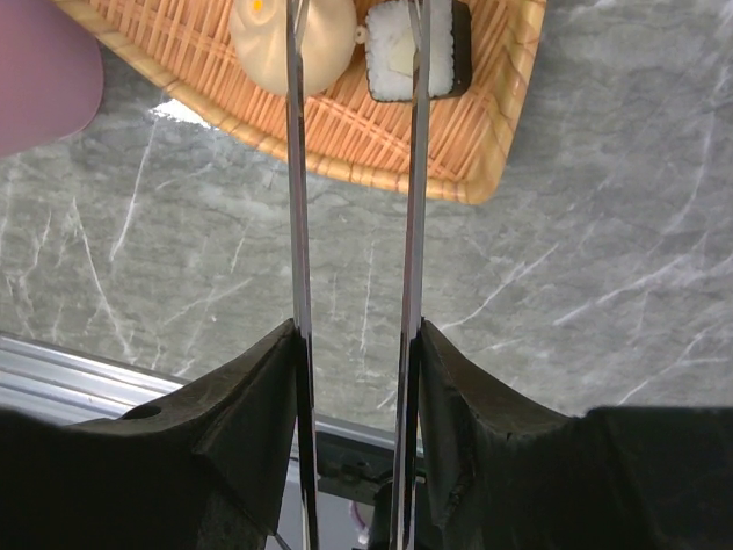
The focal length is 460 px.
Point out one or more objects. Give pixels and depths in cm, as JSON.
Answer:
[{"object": "orange woven tray", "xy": [378, 130], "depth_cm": 22.9}, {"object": "beige ball", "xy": [326, 43], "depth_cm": 18.8}]

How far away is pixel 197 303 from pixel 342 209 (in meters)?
0.139

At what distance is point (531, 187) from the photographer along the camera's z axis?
248 mm

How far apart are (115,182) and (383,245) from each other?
17.9 centimetres

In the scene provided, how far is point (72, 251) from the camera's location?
334mm

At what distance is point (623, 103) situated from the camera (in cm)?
21.9

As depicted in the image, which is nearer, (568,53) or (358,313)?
(568,53)

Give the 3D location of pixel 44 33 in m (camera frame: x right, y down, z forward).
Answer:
(-0.155, -0.116, 0.220)

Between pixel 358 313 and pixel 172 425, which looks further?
pixel 358 313

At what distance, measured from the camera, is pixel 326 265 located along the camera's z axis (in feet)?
0.981

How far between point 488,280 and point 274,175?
0.478 feet

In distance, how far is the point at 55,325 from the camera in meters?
0.379

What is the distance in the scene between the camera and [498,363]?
31.5 cm

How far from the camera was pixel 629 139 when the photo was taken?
0.227 meters

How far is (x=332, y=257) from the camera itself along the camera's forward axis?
0.295 metres

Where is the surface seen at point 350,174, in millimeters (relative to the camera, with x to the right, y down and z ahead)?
(-8, -51, 233)

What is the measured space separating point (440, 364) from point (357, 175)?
150 millimetres

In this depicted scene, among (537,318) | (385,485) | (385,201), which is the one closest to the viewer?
(385,201)
